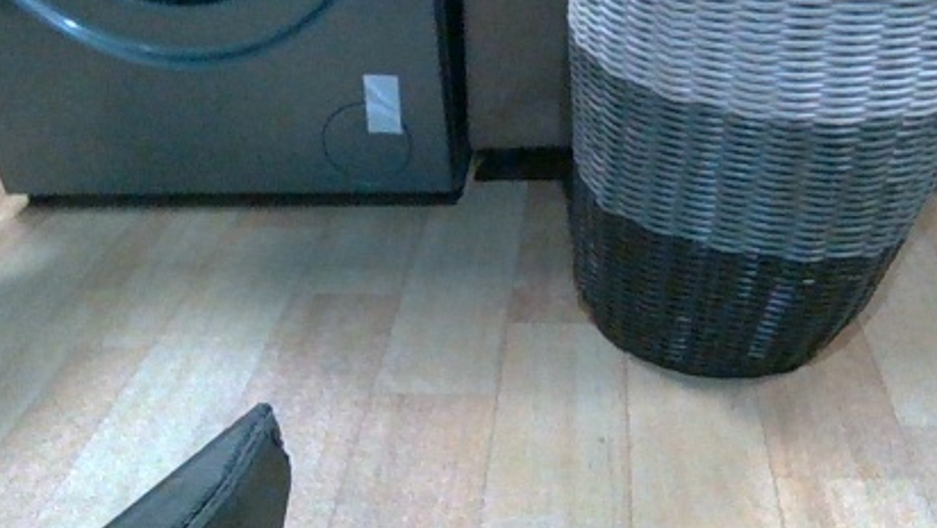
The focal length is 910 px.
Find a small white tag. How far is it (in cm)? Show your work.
Location: (385, 92)
Opposite edges: (381, 77), (386, 134)
Span in the image = sqrt((386 - 381)^2 + (134 - 77)^2) = 57 px
True span ≈ 7.0 cm
Distance from the camera = focal length * true span / span in the image = 910 * 7.0 / 57 = 111.8 cm
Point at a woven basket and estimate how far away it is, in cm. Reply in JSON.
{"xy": [790, 26], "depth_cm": 69.8}
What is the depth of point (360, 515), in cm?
75.8
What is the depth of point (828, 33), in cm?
69.8
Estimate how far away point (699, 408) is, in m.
0.865
